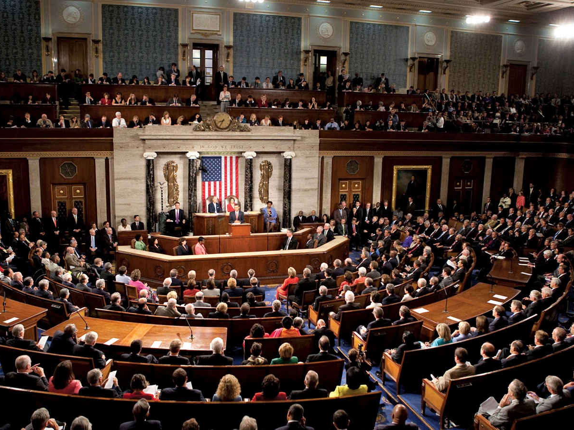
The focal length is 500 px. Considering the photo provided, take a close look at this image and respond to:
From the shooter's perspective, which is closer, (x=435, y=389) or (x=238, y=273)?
(x=435, y=389)

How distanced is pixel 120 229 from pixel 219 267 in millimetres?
3686

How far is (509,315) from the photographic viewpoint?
10.5 meters

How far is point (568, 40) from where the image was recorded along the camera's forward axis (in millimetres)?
24355

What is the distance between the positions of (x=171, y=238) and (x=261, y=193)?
4.51m

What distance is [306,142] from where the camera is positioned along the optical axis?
17025 mm

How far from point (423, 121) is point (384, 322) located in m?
13.6

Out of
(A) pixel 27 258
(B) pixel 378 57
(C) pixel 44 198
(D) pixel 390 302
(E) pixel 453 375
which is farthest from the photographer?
(B) pixel 378 57

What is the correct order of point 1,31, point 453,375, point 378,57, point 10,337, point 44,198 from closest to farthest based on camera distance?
point 453,375, point 10,337, point 44,198, point 1,31, point 378,57

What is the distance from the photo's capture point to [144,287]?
10.4 m

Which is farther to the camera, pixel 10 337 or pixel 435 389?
pixel 10 337

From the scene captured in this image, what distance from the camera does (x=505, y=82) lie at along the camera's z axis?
2425 centimetres

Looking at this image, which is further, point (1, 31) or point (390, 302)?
point (1, 31)

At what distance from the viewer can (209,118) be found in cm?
1586

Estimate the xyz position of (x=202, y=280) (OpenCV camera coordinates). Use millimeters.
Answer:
(-1961, 1527, 11660)

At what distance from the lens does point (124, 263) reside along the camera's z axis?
12.6 meters

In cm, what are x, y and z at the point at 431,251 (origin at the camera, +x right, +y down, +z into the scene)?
(347, 88, 1225)

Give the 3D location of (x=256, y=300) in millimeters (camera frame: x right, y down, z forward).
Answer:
(-573, 1583, 9339)

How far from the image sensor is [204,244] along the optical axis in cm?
1329

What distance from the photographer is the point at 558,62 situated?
978 inches

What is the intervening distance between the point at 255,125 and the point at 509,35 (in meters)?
14.8

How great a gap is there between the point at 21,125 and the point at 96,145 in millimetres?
2462

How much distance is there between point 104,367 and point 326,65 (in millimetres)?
18415
